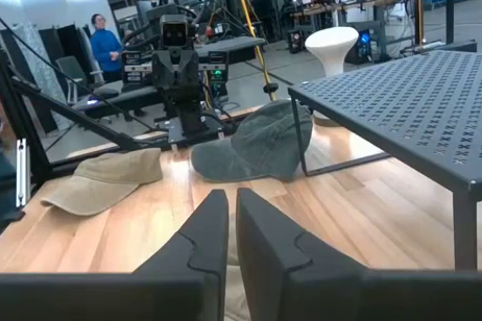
1. What's the biggest dimension of the hat at pixel x=106, y=177?
A) 4 inches
B) 8 inches
B)
